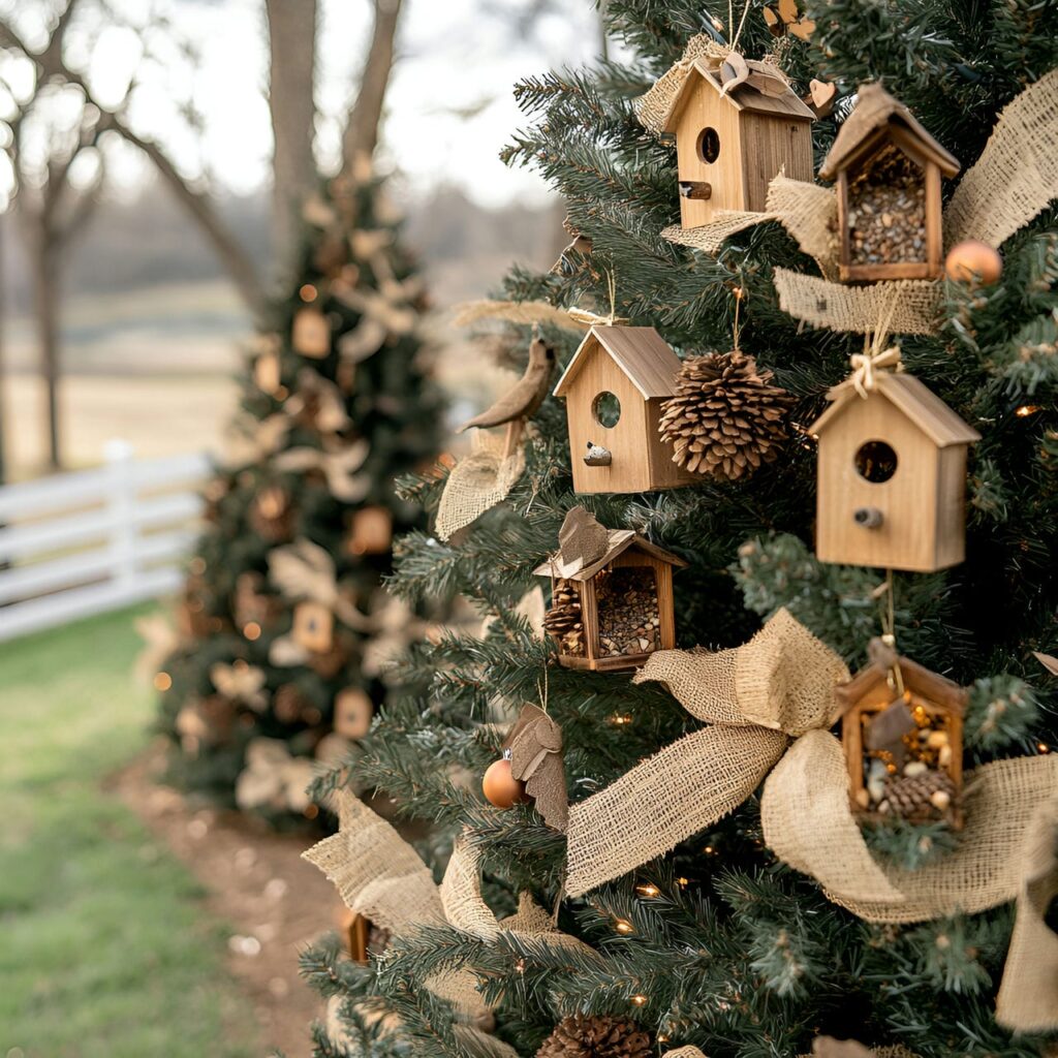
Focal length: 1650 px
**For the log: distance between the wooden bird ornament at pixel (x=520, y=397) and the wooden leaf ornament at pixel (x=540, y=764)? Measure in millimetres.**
253

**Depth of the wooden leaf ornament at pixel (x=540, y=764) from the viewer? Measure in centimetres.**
101.8

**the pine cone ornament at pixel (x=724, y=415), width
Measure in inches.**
2.9

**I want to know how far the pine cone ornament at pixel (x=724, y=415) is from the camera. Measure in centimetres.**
93.7

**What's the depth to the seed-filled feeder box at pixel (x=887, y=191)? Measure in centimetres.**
92.4

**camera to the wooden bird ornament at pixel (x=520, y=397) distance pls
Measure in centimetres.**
111.4

